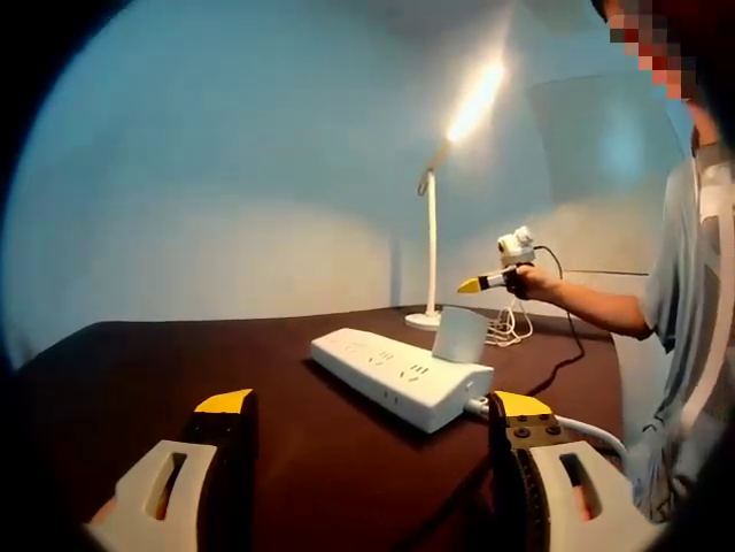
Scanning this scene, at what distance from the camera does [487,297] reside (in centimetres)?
86.5

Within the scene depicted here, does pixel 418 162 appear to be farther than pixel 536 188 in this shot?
Yes

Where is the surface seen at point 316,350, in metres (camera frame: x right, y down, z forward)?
(-0.070, 0.084, 0.290)

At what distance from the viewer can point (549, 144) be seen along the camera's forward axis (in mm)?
579

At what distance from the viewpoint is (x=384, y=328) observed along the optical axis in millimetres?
540

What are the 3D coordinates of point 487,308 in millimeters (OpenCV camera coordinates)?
(438, 98, 848)

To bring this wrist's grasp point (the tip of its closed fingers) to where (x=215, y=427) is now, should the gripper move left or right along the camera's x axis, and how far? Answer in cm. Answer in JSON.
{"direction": "left", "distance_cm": 5.6}

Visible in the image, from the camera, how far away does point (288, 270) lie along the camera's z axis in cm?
61.2

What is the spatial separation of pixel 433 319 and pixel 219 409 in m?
0.540

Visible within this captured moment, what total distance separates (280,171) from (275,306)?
361 millimetres

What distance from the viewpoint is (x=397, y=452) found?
136 mm

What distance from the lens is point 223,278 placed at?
1.658 feet

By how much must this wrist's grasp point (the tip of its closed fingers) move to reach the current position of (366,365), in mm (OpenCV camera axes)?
(-3, 29, 102)

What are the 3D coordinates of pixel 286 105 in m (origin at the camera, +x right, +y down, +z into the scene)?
(-0.259, -0.534, 0.552)

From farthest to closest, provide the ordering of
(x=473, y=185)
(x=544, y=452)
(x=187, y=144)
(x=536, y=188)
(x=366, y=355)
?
(x=473, y=185) > (x=536, y=188) > (x=187, y=144) > (x=366, y=355) > (x=544, y=452)

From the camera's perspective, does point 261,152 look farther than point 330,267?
No

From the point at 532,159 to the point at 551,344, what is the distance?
0.688m

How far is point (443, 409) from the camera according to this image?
160 mm

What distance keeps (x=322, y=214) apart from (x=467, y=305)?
0.666 metres

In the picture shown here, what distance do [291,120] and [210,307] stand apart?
565mm

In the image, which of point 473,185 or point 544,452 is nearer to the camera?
point 544,452

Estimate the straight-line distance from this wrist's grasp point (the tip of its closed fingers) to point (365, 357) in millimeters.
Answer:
124

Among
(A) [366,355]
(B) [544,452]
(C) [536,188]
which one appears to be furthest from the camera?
(C) [536,188]

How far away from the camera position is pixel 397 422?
17.7cm

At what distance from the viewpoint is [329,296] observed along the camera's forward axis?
693mm

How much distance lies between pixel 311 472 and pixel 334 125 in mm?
839

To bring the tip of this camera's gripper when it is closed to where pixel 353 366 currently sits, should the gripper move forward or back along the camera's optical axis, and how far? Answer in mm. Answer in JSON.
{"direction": "forward", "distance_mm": 105}
